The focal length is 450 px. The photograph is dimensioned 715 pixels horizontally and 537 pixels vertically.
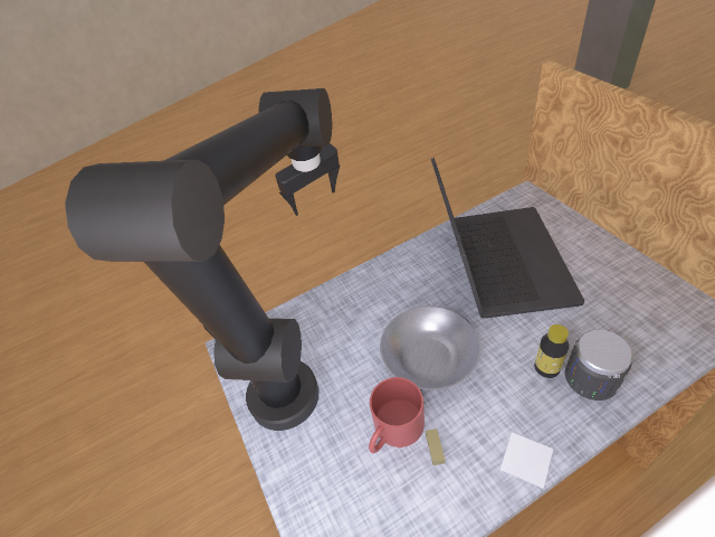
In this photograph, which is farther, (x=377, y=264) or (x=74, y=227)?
(x=377, y=264)

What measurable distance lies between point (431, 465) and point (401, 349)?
0.223 m

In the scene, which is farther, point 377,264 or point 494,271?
point 377,264

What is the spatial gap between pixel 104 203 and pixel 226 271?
0.523 feet

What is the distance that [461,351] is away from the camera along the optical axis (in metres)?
0.862

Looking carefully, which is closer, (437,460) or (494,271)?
(437,460)

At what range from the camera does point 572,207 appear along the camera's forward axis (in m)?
1.103

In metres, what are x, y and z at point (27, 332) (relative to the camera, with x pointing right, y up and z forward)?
(-1.460, -0.284, 2.010)

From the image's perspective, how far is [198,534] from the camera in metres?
1.351

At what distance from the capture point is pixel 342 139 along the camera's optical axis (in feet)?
9.108

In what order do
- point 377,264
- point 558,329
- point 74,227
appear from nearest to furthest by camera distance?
point 74,227 < point 558,329 < point 377,264

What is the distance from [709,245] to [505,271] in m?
0.364

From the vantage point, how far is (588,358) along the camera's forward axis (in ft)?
2.386

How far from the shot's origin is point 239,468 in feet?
4.825

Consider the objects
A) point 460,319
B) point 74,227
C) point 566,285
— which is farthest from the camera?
point 566,285

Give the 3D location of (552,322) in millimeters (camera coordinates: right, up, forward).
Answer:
(383, -106, 893)

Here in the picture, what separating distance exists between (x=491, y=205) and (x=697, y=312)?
48.8 cm

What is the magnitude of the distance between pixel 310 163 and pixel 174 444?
3.830 ft

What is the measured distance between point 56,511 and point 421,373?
136.8cm

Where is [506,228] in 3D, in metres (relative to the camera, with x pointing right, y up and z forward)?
(0.351, 0.093, 1.070)

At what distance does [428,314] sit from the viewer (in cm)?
90.8

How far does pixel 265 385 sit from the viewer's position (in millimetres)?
748

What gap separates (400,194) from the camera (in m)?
2.334
